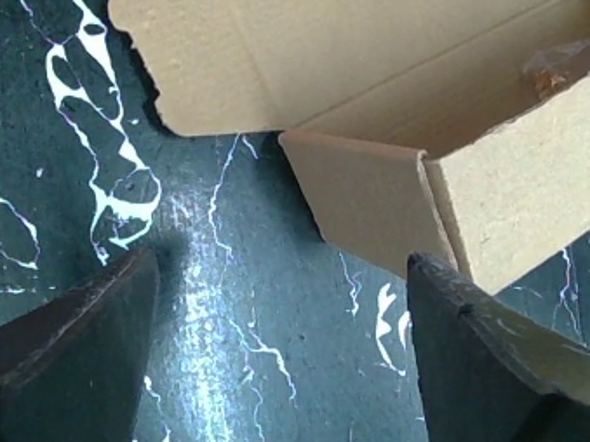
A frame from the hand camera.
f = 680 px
[request] Camera distance of the surface at [371, 192] in centimetres? Reply in plain English.
[reply] Its depth is about 21.9 cm.
[request] which is deeper the surface at [44, 345] or the surface at [113, 435]
Reply in plain English.
[reply] The more distant is the surface at [113, 435].
[request] Using depth, how far is the surface at [176, 126] from the surface at [580, 310] in centimetres? Reply in plain English.
[reply] It's about 21.1 cm.
